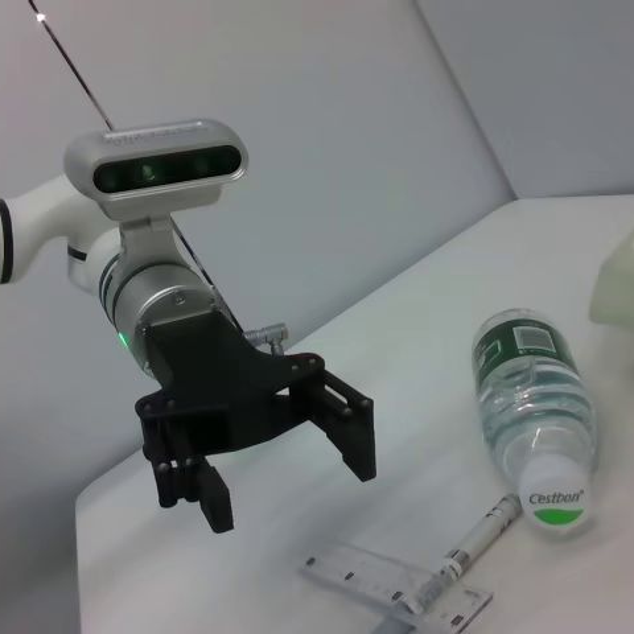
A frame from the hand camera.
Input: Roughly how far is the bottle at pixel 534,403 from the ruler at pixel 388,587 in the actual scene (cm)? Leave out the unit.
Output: 11.9
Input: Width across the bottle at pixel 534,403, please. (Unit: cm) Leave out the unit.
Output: 5.8
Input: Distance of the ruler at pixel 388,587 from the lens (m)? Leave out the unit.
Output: 0.407
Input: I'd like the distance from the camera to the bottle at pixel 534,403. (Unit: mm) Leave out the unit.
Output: 411
